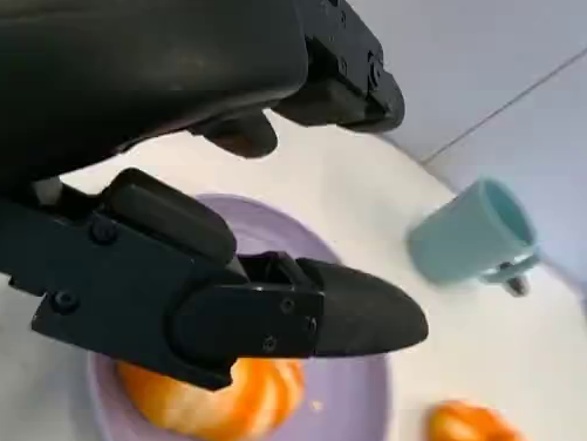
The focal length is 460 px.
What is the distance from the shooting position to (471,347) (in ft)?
1.43

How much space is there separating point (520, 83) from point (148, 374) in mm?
429

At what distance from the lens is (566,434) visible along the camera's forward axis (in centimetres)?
45.2

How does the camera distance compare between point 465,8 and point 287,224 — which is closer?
point 287,224

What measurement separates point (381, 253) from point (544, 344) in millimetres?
251

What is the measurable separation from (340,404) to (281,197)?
0.554ft

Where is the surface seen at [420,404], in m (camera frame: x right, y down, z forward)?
(0.099, 0.143, 0.359)

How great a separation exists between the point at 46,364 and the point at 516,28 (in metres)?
0.45

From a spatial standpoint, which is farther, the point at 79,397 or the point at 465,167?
the point at 465,167

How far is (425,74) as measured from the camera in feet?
1.54

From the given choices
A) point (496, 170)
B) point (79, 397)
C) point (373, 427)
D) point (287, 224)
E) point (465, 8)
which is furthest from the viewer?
point (496, 170)

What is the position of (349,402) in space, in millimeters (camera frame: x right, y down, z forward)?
(37, 121, 308)

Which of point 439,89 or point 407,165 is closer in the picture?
point 439,89

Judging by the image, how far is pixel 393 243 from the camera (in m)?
0.45

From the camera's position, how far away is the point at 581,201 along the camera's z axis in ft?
1.76

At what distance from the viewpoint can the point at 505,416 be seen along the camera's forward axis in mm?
410

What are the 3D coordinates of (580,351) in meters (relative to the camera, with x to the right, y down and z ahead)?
(0.361, 0.165, 0.565)

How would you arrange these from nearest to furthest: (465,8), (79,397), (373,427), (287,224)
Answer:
(79,397), (373,427), (287,224), (465,8)

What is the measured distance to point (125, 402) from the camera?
0.23 metres

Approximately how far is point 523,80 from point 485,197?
0.481ft

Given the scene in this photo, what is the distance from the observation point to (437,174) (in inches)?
22.22

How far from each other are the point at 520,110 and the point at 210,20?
1.575 feet

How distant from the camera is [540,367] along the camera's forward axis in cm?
48.8
